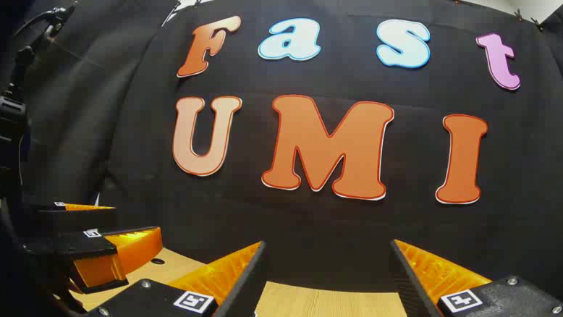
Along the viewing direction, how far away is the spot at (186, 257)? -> About 76.6 centimetres.
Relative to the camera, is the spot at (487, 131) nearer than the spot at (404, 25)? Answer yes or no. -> Yes
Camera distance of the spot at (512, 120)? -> Approximately 43.8 centimetres.
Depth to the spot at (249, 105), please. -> That's 70.8 centimetres.
